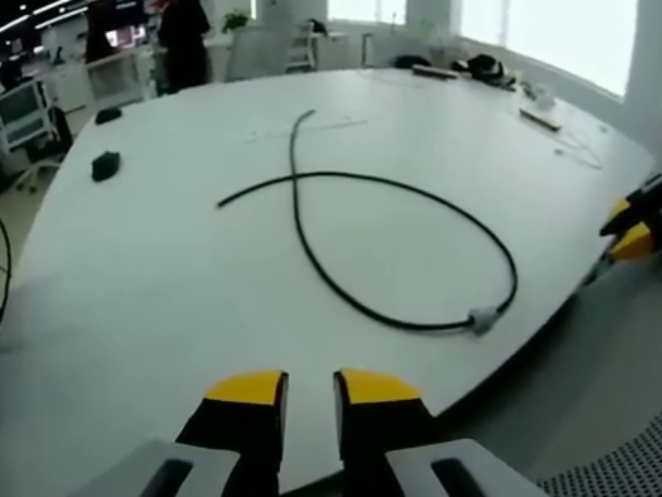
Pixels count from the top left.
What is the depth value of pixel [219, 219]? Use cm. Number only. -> 40.2
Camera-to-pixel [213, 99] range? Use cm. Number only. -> 84.7
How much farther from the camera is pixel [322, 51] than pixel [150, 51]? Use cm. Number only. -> 72.5
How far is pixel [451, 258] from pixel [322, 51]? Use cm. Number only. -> 320.4
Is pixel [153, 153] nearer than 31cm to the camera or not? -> No
